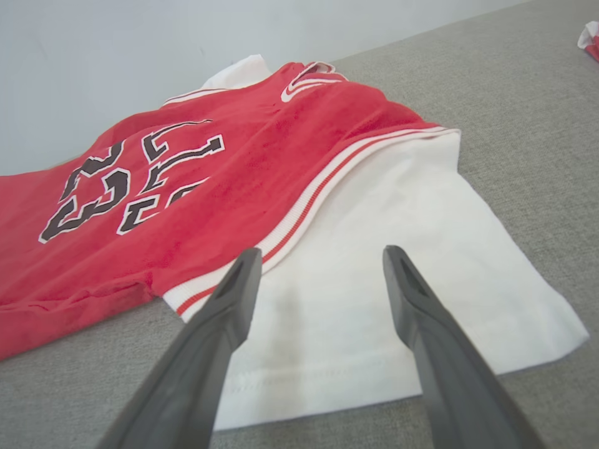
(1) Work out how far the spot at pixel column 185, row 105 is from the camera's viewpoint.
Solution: 13.0 in
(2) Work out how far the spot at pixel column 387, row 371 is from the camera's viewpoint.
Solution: 4.0 in
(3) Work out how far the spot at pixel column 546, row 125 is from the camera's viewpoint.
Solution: 6.1 in
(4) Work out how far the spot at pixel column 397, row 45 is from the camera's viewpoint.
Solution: 12.8 in
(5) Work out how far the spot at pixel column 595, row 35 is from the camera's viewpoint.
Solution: 7.4 in
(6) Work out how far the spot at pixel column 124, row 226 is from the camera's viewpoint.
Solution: 8.2 in
